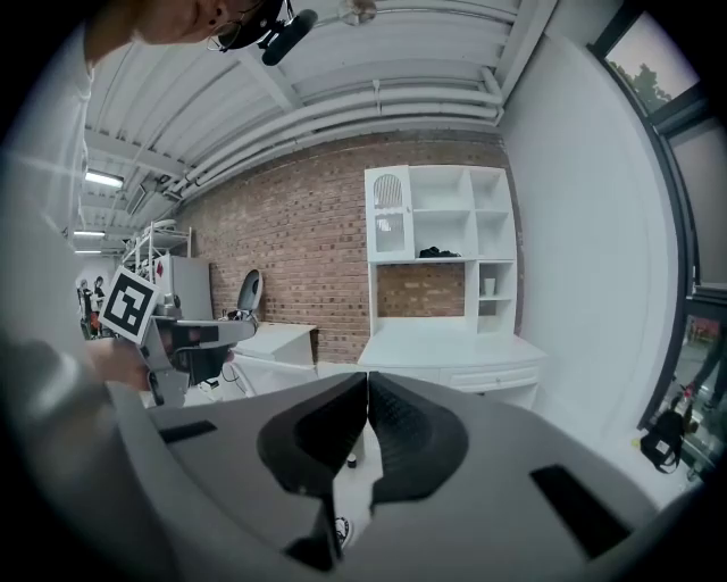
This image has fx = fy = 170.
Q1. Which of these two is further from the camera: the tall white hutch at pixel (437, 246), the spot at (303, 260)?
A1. The spot at (303, 260) is further away.

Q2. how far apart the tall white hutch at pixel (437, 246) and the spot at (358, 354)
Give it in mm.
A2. About 1161 mm, straight-line.

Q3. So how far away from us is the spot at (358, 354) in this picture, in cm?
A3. The spot at (358, 354) sits about 153.1 cm away.

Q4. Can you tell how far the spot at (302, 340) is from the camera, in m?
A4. 1.366 m from the camera.

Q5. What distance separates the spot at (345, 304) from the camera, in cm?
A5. It's roughly 151.2 cm from the lens.

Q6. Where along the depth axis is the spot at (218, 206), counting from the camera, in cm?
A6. The camera is 174.5 cm from the spot at (218, 206).

